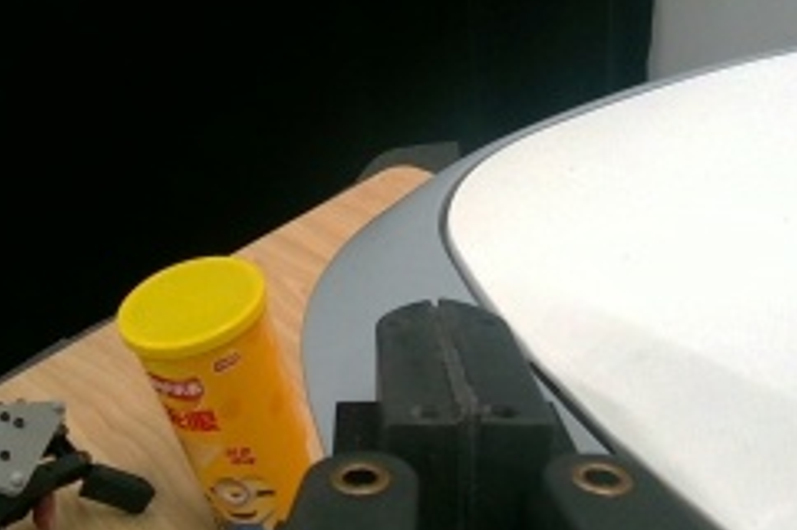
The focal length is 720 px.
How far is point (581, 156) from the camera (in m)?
0.166
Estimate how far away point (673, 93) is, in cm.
18.3
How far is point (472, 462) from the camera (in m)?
0.076
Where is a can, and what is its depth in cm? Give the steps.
Pixel: (212, 406)
Opposite edges: (174, 427), (288, 368)
Size in the image = √((288 - 174)² + (427 - 368)²) = 128 px
Physical size ≈ 6.2 cm
Depth = focal length · physical size / size in the image = 720 · 6.2 / 128 = 34.9 cm
